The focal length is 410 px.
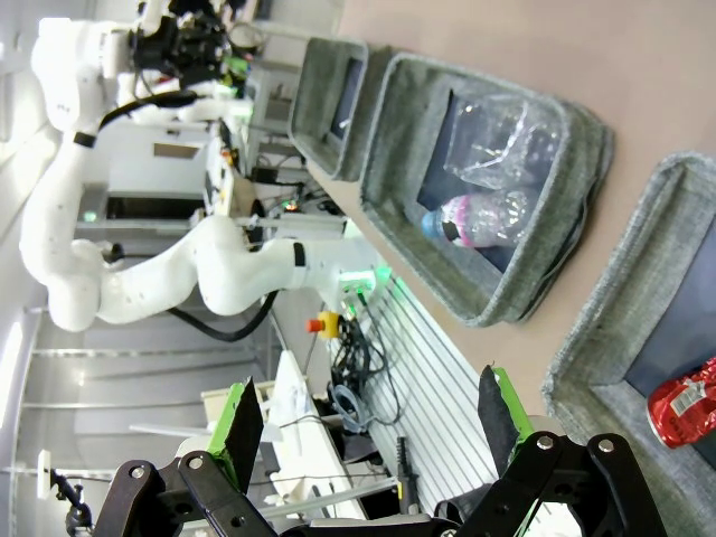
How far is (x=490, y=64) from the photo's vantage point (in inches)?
16.95

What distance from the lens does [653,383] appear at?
26.6cm

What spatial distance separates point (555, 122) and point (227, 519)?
15.02 inches

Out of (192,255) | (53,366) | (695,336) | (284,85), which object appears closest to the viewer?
(695,336)

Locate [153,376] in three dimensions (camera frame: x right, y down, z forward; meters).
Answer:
(-1.786, 0.864, 3.256)

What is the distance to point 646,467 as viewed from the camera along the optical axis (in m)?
0.240

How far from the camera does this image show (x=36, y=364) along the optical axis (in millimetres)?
2628

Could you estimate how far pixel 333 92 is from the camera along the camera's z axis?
78.5 cm

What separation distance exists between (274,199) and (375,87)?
2.172 m

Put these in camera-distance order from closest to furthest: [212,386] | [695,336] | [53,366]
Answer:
[695,336] → [53,366] → [212,386]

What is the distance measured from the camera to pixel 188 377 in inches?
135.71

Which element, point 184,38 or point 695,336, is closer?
point 695,336

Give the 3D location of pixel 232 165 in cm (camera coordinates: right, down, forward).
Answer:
(-73.2, -66.6, 228.4)

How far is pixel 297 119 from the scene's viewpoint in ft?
2.639

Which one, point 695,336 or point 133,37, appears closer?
point 695,336

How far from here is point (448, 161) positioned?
1.600 feet

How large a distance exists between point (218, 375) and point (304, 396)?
9.469ft

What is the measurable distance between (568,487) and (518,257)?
0.258m

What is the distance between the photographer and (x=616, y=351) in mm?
297

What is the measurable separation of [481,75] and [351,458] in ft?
2.925

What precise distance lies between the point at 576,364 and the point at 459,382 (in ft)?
1.327

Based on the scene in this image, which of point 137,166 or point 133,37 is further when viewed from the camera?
point 137,166

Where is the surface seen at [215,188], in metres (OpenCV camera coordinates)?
(-0.956, -0.608, 2.632)
